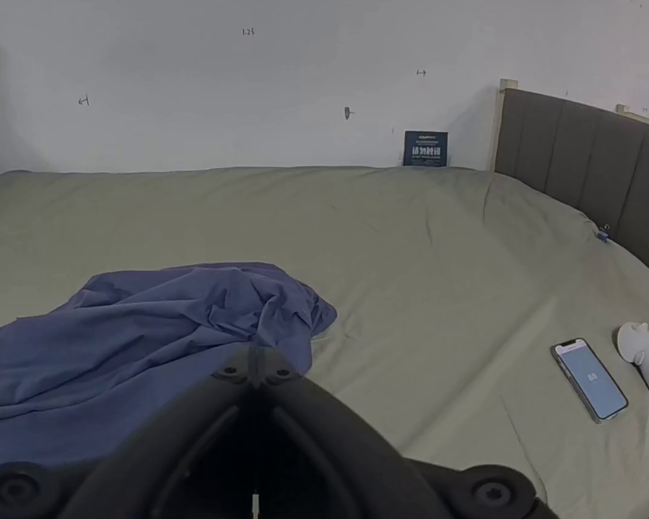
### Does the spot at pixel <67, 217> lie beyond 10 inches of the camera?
yes

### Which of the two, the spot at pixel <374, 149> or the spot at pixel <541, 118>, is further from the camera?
the spot at pixel <374, 149>

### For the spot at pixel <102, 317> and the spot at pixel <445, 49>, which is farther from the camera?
the spot at pixel <445, 49>

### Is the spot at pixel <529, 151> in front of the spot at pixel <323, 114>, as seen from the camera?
yes

